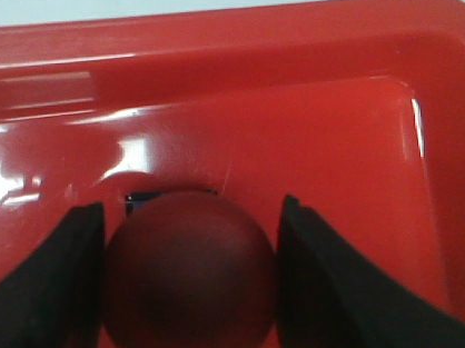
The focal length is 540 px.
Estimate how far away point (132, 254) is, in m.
0.112
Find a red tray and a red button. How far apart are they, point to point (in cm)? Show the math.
Red tray: pixel (300, 89), depth ≈ 20.6 cm
Red button: pixel (189, 286), depth ≈ 10.7 cm
Gap across the image ≈ 6.1 cm
Depth gap = 20.6 - 10.7 = 9.9 cm
Straight-line distance = sqrt(gap across the image^2 + depth gap^2) = sqrt(6.1^2 + 9.9^2) = 11.6 cm
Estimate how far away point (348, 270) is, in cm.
8.9
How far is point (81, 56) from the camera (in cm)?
16.2
